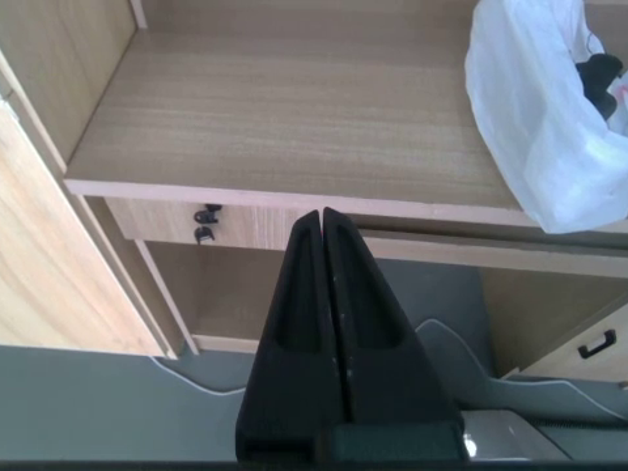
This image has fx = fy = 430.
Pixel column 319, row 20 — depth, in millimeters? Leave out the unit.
724
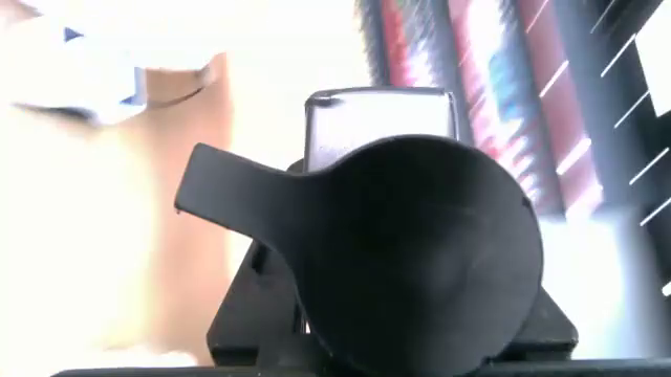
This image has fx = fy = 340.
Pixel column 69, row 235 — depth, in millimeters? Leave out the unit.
425
